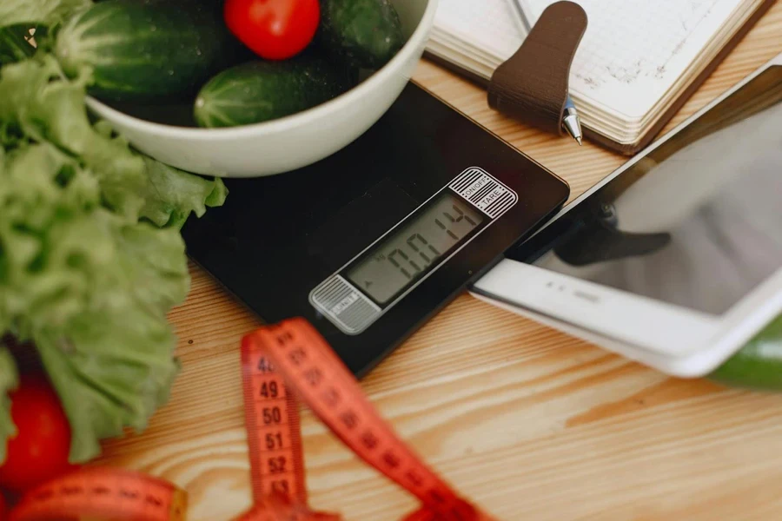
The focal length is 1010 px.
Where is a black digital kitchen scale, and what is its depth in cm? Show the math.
Position in the image: (375, 228)
Opposite edges: (219, 280), (547, 171)
Span in pixels = √((547 - 219)² + (280 - 171)²) = 346 px
Actual span ≈ 15.4 cm
Distance from the camera = focal length × actual span / span in pixels = 1010 × 15.4 / 346 = 45.0 cm
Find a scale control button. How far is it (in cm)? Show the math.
Position in the image: (344, 305)
Opposite edges: (316, 287), (371, 322)
Span in pixels = √((371 - 316)² + (322 - 287)²) = 65 px
Actual span ≈ 2.7 cm
Distance from the camera = focal length × actual span / span in pixels = 1010 × 2.7 / 65 = 42.0 cm
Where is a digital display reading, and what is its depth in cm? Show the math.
Position in the image: (414, 247)
Opposite edges: (361, 288), (470, 205)
Span in pixels = √((470 - 361)² + (288 - 205)²) = 137 px
Actual span ≈ 6.0 cm
Distance from the camera = focal length × actual span / span in pixels = 1010 × 6.0 / 137 = 44.2 cm
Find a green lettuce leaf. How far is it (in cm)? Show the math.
Position in the image: (115, 327)
Opposite edges: (94, 456), (130, 225)
Span in pixels = √((130 - 94)² + (456 - 225)²) = 234 px
Actual span ≈ 8.7 cm
Distance from the camera = focal length × actual span / span in pixels = 1010 × 8.7 / 234 = 37.6 cm
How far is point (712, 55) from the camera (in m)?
0.49
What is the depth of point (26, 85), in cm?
37.9
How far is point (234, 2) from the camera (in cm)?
41.5
